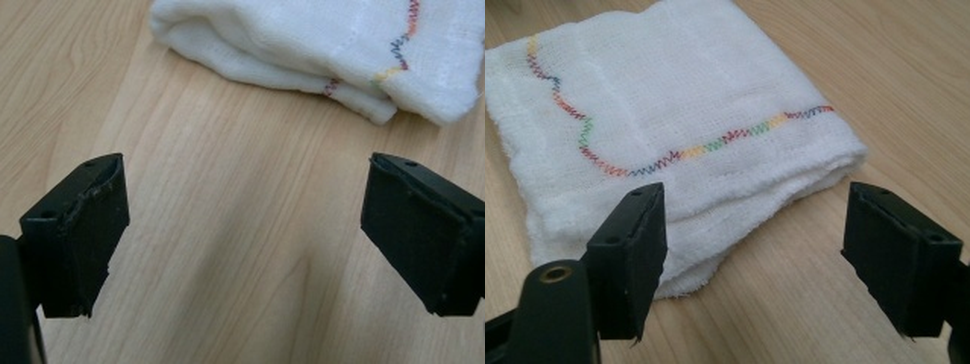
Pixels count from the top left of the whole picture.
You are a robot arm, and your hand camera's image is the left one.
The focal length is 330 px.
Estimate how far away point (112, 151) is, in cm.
15.8
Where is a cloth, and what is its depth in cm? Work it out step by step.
Location: (326, 46)
Edge pixels: (199, 63), (481, 63)
Size in pixels = 481 - 199 = 282 px
Real size ~ 12.4 cm
Distance = focal length * real size / size in pixels = 330 * 12.4 / 282 = 14.5 cm
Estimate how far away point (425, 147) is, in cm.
14.1
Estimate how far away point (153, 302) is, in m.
0.128
